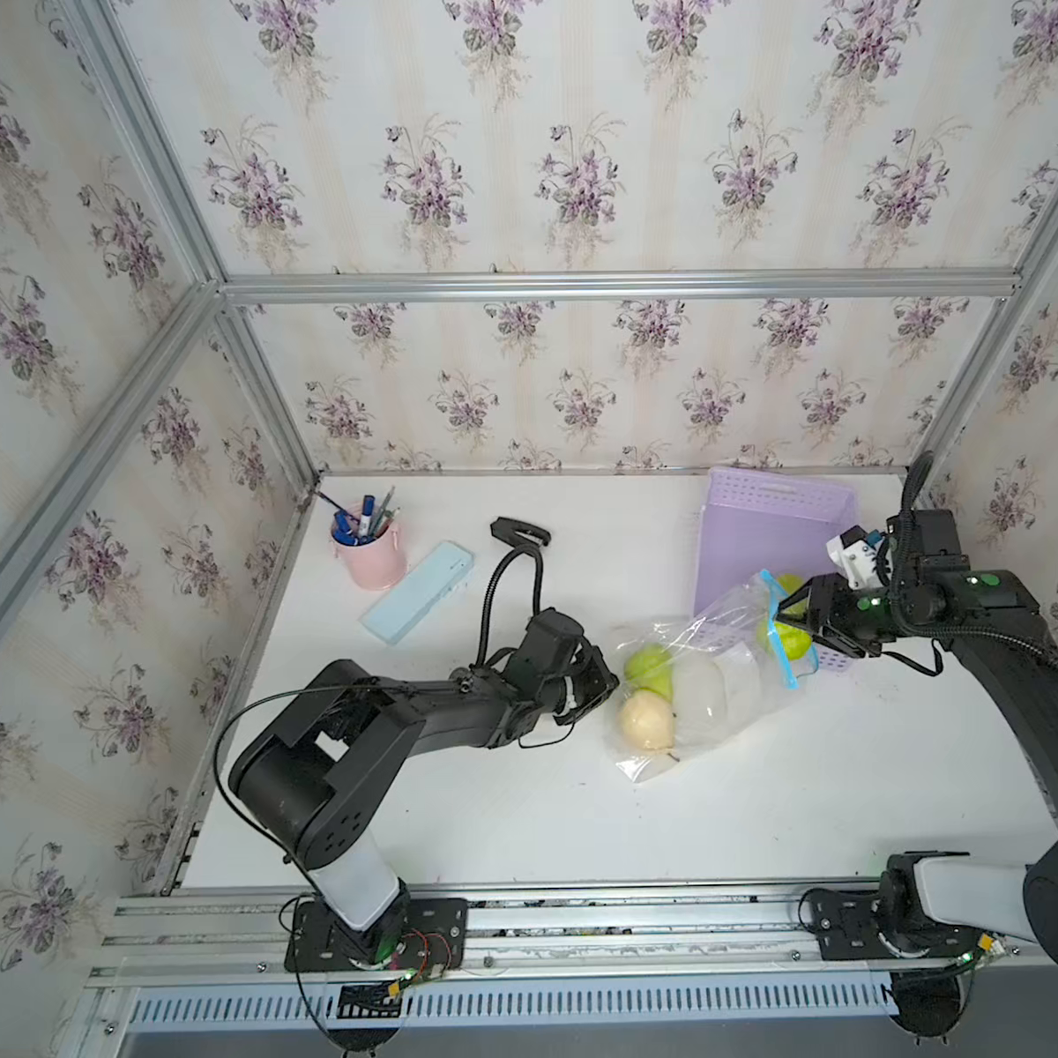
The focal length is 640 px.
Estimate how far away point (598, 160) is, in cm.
86.9
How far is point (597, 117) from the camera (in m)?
0.829
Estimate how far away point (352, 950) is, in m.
0.675
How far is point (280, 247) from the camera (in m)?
0.930
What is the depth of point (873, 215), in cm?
92.5
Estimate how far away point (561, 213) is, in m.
0.916
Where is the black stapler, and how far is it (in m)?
(507, 531), 1.117 m
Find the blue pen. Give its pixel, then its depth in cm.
(368, 502), 101.7 cm
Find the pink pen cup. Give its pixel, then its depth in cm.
(381, 562), 102.8 cm
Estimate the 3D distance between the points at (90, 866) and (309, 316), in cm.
78.5
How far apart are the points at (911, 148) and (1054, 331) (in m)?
0.338
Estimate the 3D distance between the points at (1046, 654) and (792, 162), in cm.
70.5
